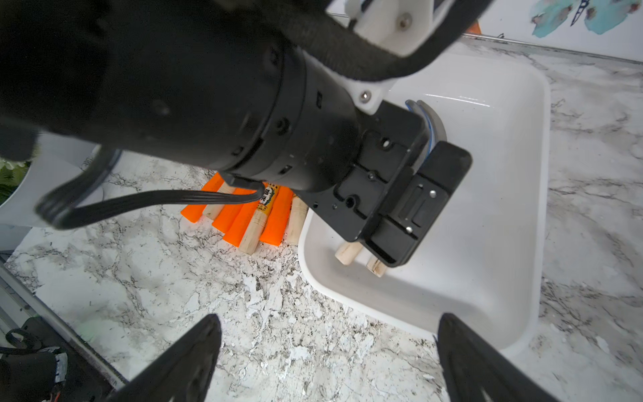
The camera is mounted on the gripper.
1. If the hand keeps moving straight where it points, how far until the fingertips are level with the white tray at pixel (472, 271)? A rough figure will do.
16 centimeters.
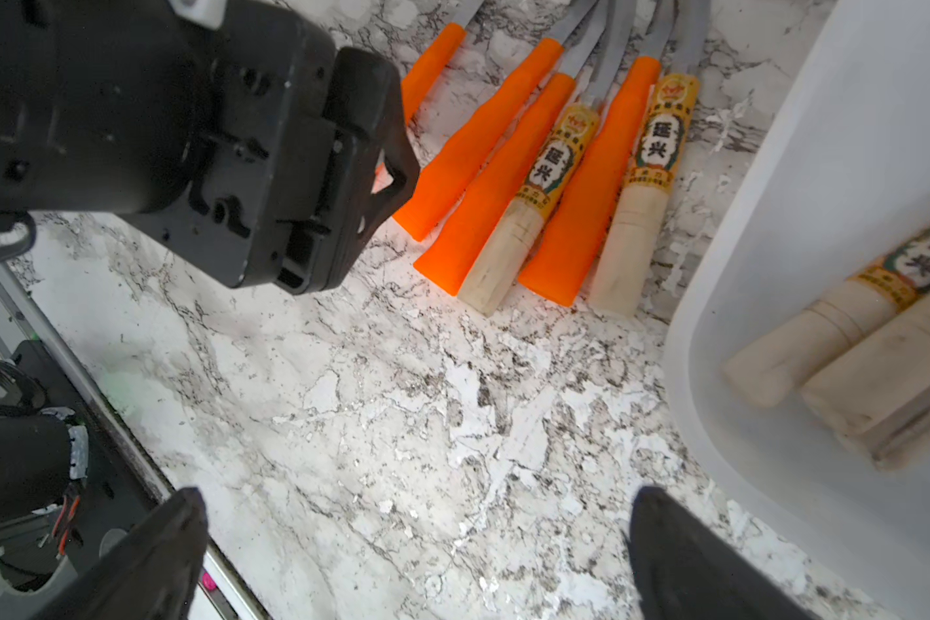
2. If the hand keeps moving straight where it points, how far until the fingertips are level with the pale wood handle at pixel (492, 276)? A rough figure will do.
15 centimeters.
